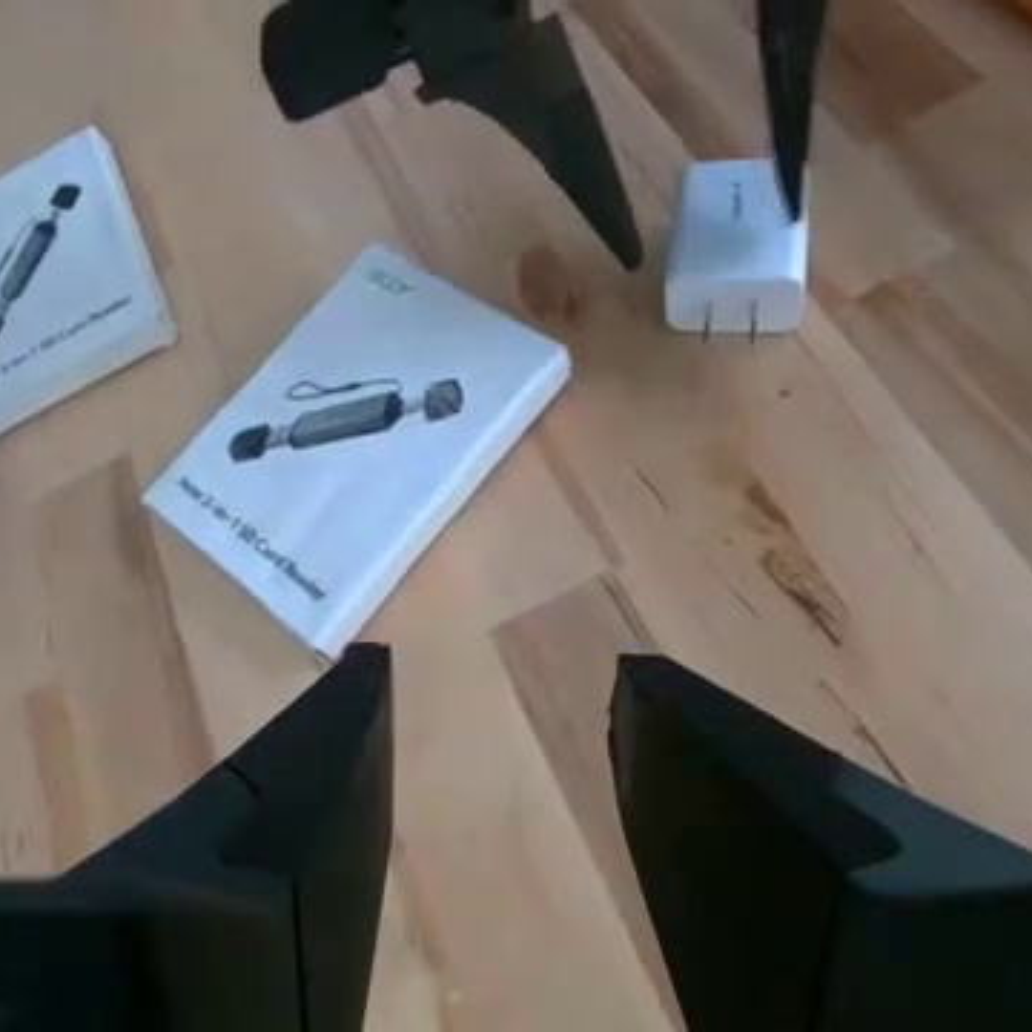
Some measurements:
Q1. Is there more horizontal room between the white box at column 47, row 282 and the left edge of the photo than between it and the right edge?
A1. no

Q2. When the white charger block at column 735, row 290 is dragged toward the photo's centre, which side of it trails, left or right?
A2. right

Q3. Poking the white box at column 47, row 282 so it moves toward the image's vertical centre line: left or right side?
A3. left

